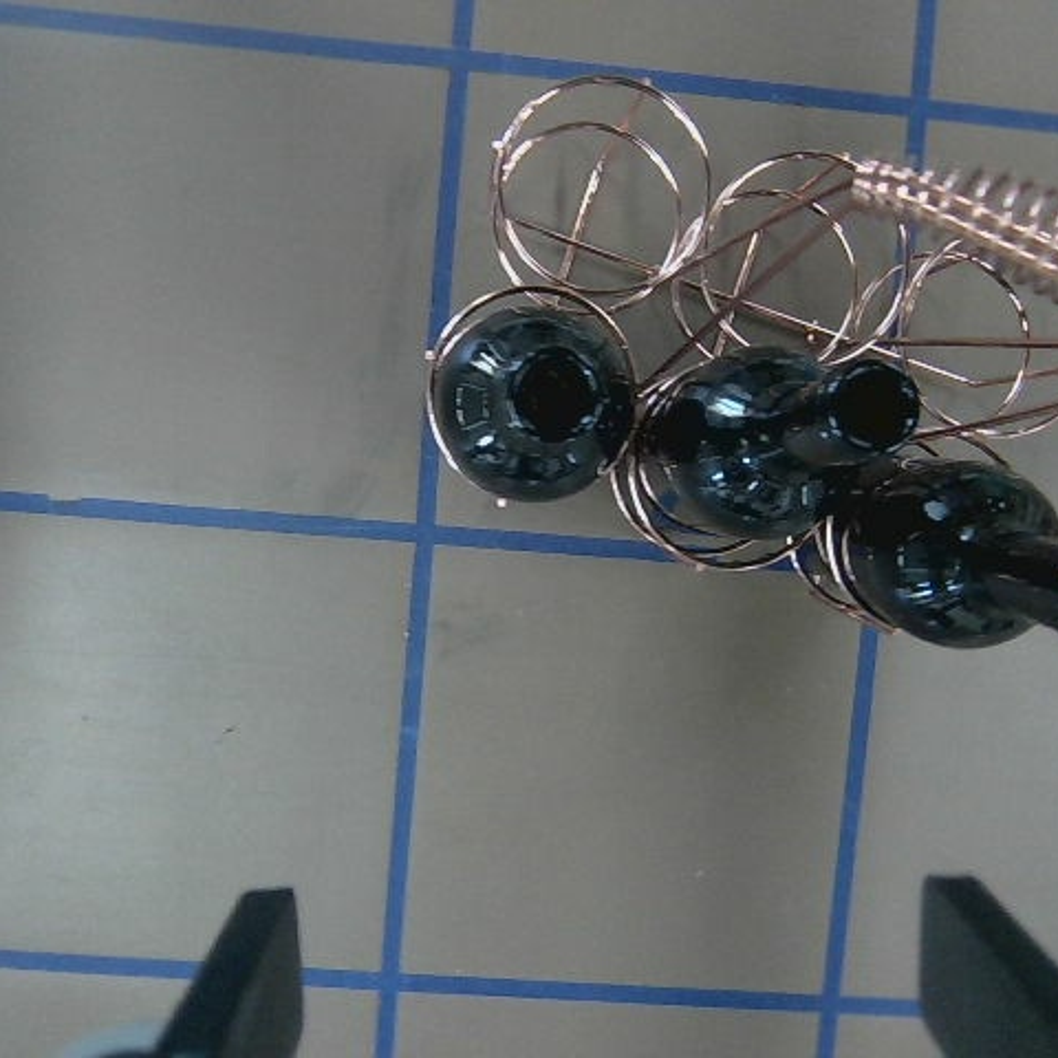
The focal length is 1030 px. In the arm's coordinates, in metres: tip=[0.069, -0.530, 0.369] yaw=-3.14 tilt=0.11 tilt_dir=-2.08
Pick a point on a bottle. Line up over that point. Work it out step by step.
Bottle: at (510, 395)
Spot straight below the gripper: (513, 632)
Gap right in the image ≈ -0.006 m
Gap up in the image ≈ 0.102 m
Image right, in the arm's axes = (cos(yaw), sin(yaw)) = (cos(-3.14), sin(-3.14)) = (-1.000, -0.002)
Image up, in the arm's axes = (-sin(yaw), cos(yaw)) = (0.002, -1.000)
Move = gap right × image right + gap up × image up = -0.006 × (-1.000, -0.002) + 0.102 × (0.002, -1.000) = (0.006, -0.102) m
Target = tip + move = (0.069, -0.530) + (0.006, -0.102) = (0.075, -0.632) m
Distance to move = √(0.006² + (-0.102)²) = 0.102 m
Already lined up (within 0.02 m)? 0.102 ≥ 0.02, so no
